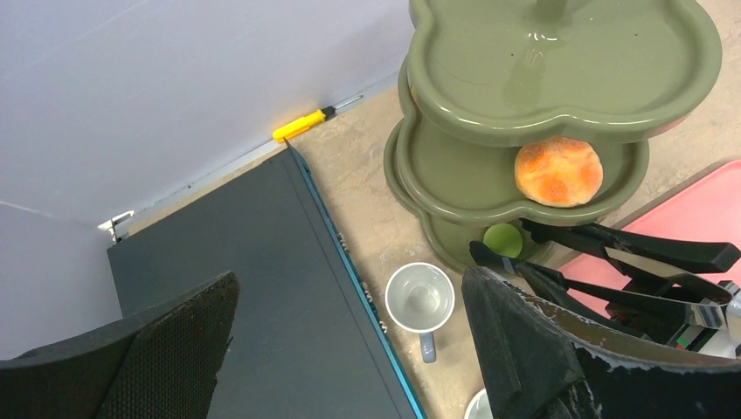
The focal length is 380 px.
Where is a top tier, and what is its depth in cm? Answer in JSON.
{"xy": [590, 70], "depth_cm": 23.4}
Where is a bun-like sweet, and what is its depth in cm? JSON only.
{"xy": [557, 163], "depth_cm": 29.7}
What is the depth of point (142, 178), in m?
0.536
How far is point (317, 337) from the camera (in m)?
0.422
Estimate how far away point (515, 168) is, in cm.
31.7
